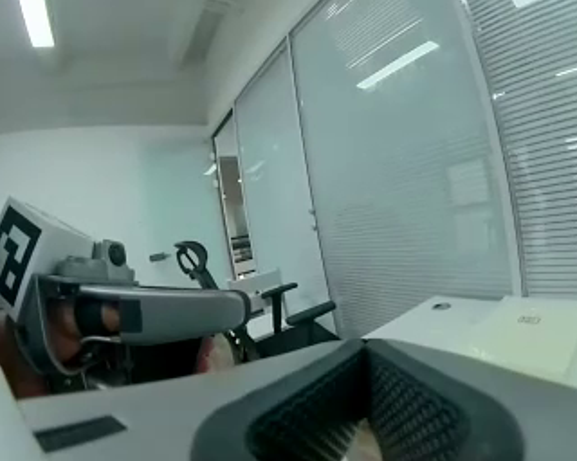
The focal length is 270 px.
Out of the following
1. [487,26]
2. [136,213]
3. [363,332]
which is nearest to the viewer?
[487,26]

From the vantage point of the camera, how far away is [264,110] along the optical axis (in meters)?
1.91

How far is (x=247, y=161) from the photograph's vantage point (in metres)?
2.27

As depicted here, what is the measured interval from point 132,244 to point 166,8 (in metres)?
2.47

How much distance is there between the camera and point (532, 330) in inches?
17.65

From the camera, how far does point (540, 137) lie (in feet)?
1.63

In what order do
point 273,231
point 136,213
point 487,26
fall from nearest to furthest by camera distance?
point 487,26, point 273,231, point 136,213

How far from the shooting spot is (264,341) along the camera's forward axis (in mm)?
1512

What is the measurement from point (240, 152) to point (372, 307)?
1757mm

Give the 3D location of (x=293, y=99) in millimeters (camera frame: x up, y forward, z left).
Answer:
(773, 1538, 2)

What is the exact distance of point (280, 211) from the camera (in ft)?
6.14

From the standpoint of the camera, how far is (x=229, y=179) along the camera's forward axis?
3.10 metres

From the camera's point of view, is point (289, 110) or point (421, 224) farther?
point (289, 110)

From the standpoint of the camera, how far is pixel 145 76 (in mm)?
3056

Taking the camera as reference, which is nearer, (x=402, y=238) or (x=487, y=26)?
(x=487, y=26)

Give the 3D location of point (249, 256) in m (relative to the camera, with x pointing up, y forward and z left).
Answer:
(-0.270, 2.926, 0.402)

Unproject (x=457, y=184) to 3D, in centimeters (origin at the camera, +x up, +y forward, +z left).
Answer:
(14.5, 76.3, -54.4)

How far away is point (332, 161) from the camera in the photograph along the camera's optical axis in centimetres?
131.1

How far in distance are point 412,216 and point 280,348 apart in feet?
3.34

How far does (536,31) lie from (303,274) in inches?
64.86

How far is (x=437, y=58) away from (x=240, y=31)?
6.839 ft

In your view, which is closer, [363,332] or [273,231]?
[363,332]

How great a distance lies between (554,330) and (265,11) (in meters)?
2.41
